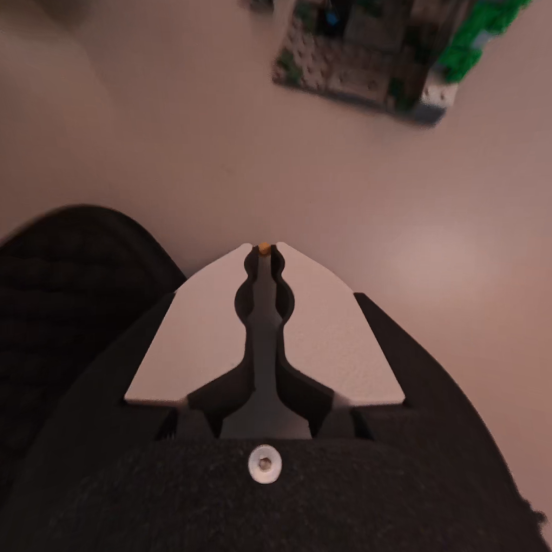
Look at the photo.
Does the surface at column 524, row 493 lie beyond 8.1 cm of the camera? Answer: Yes.
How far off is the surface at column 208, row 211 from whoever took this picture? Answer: About 16.1 cm.
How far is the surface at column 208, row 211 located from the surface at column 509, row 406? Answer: About 19.1 cm.
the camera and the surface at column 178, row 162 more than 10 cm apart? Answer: Yes.
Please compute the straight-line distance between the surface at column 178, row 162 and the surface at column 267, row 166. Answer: About 5.3 cm.
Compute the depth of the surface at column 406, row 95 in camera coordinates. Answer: About 15.7 cm.
